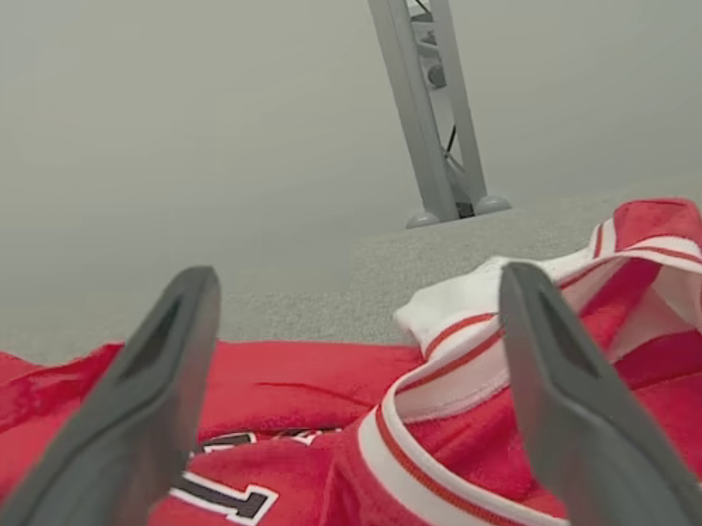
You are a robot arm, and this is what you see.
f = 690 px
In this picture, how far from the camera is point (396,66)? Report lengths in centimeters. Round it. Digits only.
66
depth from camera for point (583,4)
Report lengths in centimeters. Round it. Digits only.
61
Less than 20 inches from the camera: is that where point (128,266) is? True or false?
False.
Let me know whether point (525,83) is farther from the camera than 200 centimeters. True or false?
False.
